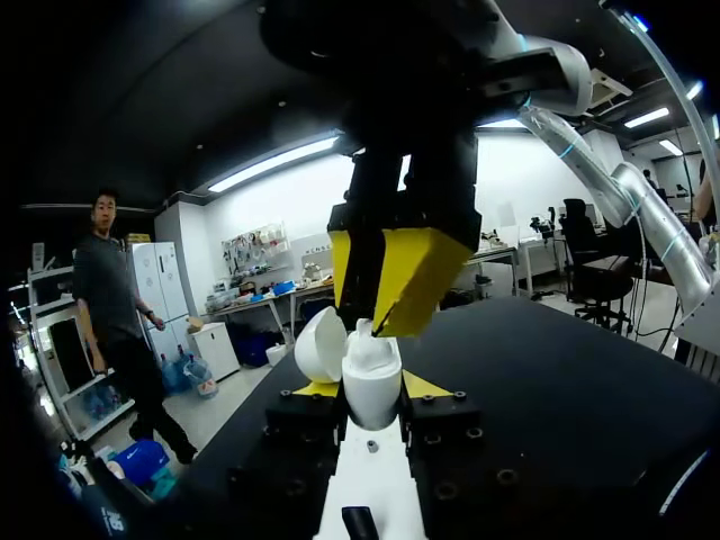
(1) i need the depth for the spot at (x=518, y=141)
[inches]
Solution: 106.8
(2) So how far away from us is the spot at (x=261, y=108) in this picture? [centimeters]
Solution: 222.3
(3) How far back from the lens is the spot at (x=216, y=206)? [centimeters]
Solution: 316.9
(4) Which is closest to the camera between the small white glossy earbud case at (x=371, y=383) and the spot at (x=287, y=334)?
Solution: small white glossy earbud case at (x=371, y=383)
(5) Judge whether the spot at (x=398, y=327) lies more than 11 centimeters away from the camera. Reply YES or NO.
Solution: NO.
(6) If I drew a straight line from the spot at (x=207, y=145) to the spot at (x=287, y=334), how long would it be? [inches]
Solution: 121.7
